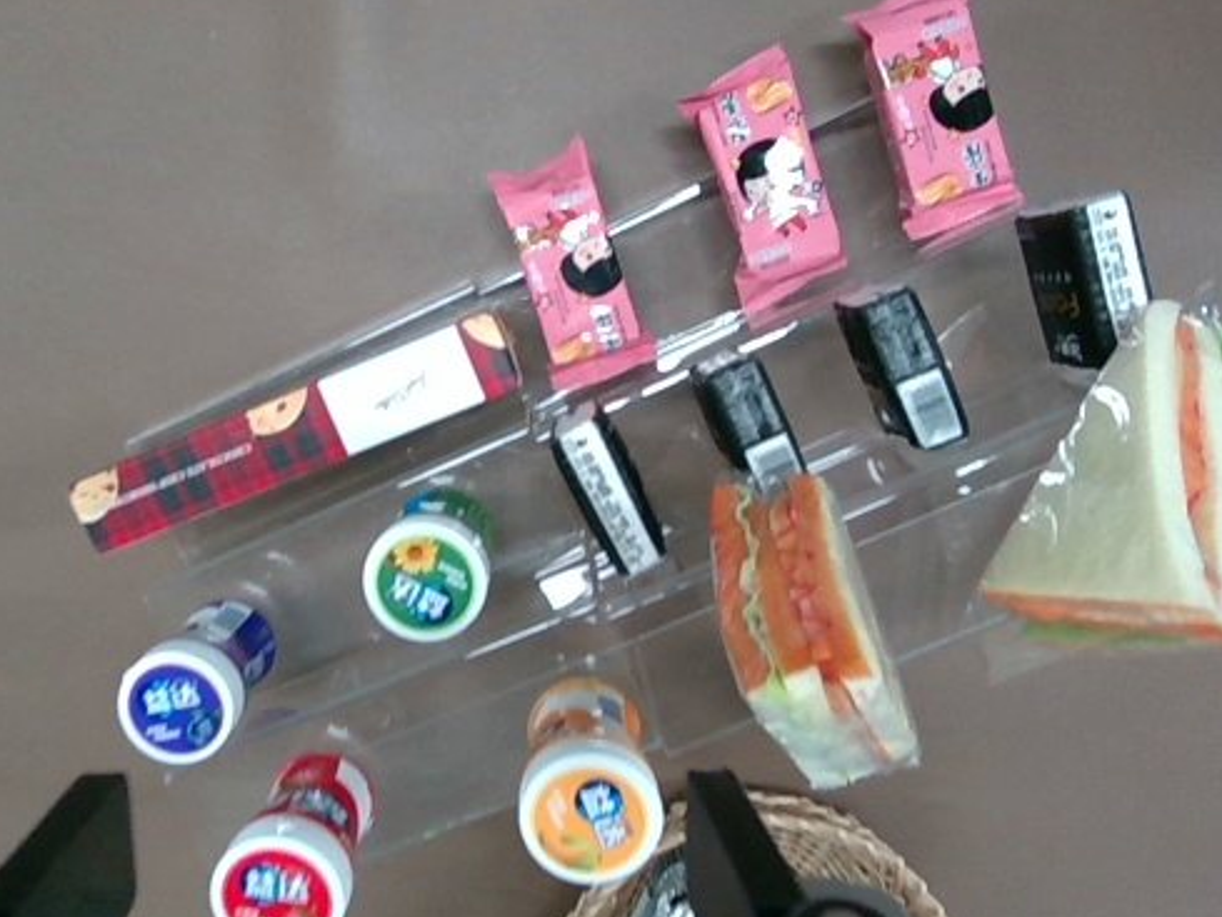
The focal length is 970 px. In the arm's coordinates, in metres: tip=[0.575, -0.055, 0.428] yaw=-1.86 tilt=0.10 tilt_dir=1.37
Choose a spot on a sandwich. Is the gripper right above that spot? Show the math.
Sandwich: pixel (1140, 515)
Going straight down, the gripper lands at: (533, 449)
Gap right in the image ≈ 0.223 m
Gap up in the image ≈ 0.000 m
Image right, in the arm's axes = (cos(yaw), sin(yaw)) = (cos(-1.86), sin(-1.86)) = (-0.285, -0.958)
Image up, in the arm's axes = (-sin(yaw), cos(yaw)) = (0.958, -0.285)
Move = gap right · image right + gap up · image up = 0.223 · (-0.285, -0.958) + 0.000 · (0.958, -0.285) = (-0.064, -0.214) m
Goal = tip + move = (0.575, -0.055) + (-0.064, -0.214) = (0.511, -0.269) m
Distance to move = √((-0.064)² + (-0.214)²) = 0.223 m
Lined up (within 0.02 m)? 0.223 ≥ 0.02, so no
